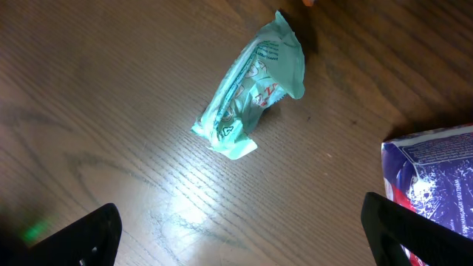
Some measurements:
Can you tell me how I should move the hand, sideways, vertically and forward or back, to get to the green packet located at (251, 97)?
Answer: 13 mm right; 17 mm up; 112 mm forward
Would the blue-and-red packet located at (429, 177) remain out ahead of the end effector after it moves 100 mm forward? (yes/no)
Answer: No
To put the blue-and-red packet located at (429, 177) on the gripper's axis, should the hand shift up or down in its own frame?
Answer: Down
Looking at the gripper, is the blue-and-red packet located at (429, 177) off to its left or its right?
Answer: Right
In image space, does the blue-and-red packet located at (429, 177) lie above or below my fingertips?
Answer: Above
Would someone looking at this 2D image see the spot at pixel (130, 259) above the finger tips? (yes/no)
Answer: No
